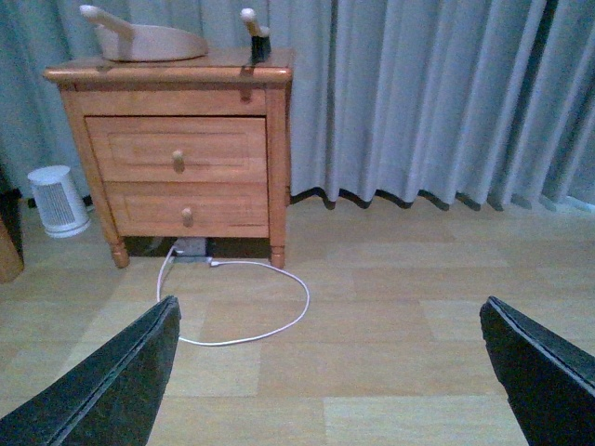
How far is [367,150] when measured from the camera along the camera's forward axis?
3.824 ft

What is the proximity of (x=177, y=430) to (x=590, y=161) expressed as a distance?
4.493 feet

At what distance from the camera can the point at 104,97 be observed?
2.466 ft

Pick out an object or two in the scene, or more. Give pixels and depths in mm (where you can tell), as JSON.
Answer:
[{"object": "nightstand", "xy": [178, 139], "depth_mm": 811}, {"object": "white cable", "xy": [241, 316]}]

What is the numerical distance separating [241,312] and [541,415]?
81.9cm

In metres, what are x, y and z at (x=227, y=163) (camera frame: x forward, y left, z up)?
(0.840, 0.158, 0.144)

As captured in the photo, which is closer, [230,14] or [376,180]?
[230,14]

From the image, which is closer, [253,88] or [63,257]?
[253,88]

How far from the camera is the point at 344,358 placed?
75.4 cm

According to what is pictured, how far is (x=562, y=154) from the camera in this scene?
3.751ft

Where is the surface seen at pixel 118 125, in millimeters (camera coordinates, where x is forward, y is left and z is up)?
(796, 386, 218)

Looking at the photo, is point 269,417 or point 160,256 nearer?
point 269,417

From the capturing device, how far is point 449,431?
624 mm

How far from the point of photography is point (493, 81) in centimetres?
104.3

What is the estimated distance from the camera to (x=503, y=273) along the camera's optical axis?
987mm

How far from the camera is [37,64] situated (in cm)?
102.0

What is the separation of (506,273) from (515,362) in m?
1.04

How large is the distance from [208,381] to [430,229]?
802 mm
